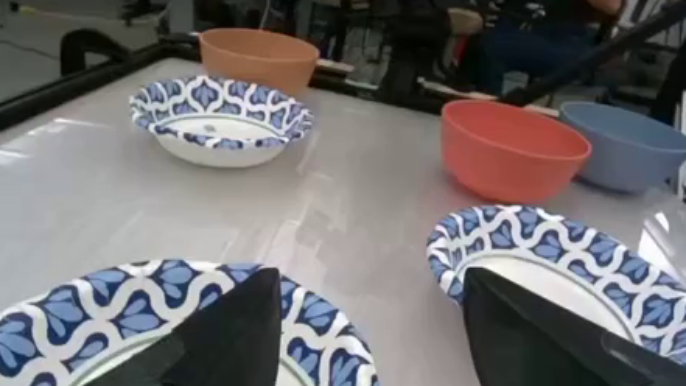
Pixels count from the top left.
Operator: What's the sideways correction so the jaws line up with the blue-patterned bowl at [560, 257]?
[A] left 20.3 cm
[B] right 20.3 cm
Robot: [B]
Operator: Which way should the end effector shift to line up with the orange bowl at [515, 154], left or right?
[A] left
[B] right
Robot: [B]
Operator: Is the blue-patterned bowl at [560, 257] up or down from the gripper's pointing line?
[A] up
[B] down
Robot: [B]
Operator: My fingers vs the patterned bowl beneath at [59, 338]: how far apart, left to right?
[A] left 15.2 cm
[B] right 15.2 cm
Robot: [A]
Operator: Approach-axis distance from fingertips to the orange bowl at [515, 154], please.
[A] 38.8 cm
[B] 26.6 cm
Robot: [A]
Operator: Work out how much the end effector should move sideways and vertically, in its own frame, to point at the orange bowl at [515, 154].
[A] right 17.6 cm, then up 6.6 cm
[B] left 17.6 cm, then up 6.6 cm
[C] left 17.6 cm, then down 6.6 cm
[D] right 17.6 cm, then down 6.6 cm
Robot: [D]
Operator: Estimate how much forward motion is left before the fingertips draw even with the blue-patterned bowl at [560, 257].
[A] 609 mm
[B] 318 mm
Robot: [B]
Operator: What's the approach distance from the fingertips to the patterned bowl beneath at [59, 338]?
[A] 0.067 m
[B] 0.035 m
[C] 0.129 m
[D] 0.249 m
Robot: [C]
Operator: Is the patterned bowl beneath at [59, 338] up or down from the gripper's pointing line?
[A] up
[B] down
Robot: [B]
